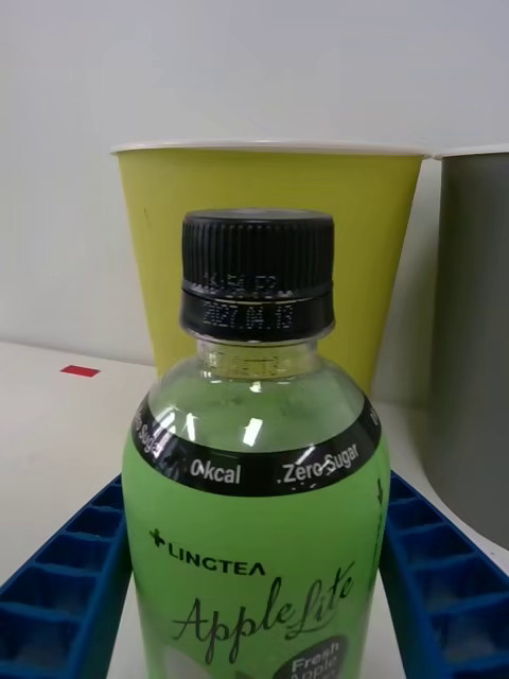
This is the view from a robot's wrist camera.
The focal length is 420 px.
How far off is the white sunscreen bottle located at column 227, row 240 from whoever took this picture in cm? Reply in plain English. This photo doesn't show any white sunscreen bottle.
